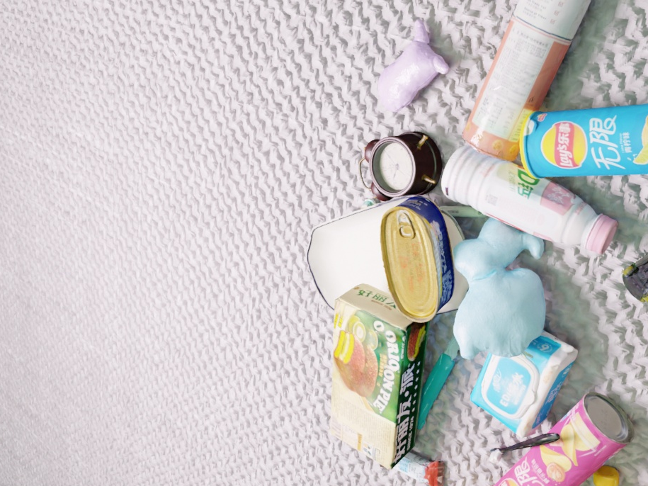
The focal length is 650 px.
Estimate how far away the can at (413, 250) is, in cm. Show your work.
Opposite edges: (407, 198), (428, 319)
Real size ≈ 14.7 cm
Apparent size = sqrt((428 - 407)^2 + (319 - 198)^2) = 123 px
Distance = focal length * real size / apparent size = 650 * 14.7 / 123 = 77.7 cm
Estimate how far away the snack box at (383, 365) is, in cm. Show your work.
Opposite edges: (382, 291), (369, 458)
Real size ≈ 22.6 cm
Apparent size = sqrt((382 - 369)^2 + (458 - 291)^2) = 168 px
Distance = focal length * real size / apparent size = 650 * 22.6 / 168 = 87.4 cm
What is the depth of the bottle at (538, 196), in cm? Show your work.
Opposite edges: (445, 164), (612, 238)
Real size ≈ 20.5 cm
Apparent size = sqrt((612 - 445)^2 + (238 - 164)^2) = 183 px
Distance = focal length * real size / apparent size = 650 * 20.5 / 183 = 72.8 cm
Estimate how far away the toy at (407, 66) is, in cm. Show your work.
Opposite edges: (378, 108), (442, 56)
Real size ≈ 10.0 cm
Apparent size = sqrt((442 - 378)^2 + (108 - 56)^2) = 82 px
Distance = focal length * real size / apparent size = 650 * 10.0 / 82 = 79.3 cm
